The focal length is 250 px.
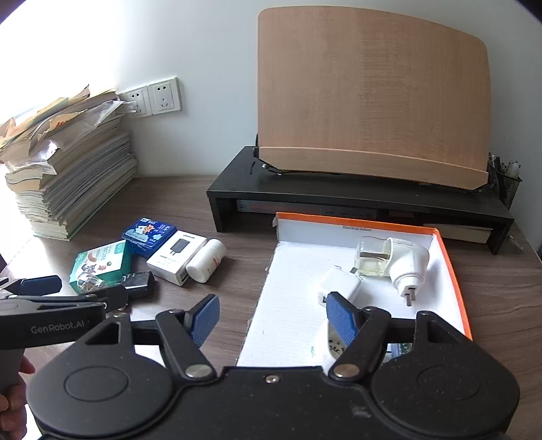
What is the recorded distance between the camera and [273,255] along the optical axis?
0.346 meters

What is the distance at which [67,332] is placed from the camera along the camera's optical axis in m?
0.097

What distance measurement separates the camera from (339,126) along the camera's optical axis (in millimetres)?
334

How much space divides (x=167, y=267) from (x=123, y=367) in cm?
27.3

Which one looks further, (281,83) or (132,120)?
(132,120)

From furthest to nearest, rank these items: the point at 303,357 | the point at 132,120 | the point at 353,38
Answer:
1. the point at 132,120
2. the point at 353,38
3. the point at 303,357

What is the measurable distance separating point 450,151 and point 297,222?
0.268m

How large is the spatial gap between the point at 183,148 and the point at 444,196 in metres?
0.552

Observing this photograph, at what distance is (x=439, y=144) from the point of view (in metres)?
0.304

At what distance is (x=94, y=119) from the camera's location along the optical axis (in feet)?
1.283

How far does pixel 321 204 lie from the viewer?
1.104 ft

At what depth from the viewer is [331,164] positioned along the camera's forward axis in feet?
1.141

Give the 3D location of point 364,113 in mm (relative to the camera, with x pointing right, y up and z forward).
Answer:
(134, 179, 318)

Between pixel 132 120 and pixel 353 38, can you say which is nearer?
pixel 353 38

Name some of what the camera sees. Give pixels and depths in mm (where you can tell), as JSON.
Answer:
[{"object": "mesh pen holder", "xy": [506, 183]}, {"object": "black monitor riser", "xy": [339, 203], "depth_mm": 322}, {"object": "plug-in vaporizer", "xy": [396, 261], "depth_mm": 263}, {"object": "orange-rimmed box", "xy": [435, 282], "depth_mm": 272}, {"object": "wooden book stand", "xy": [373, 98], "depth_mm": 305}, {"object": "white charger", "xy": [340, 284], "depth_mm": 262}]

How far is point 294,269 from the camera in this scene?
1.058ft

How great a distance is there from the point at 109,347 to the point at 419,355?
0.288 ft

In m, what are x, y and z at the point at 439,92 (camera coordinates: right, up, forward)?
(0.252, 0.217, 0.270)
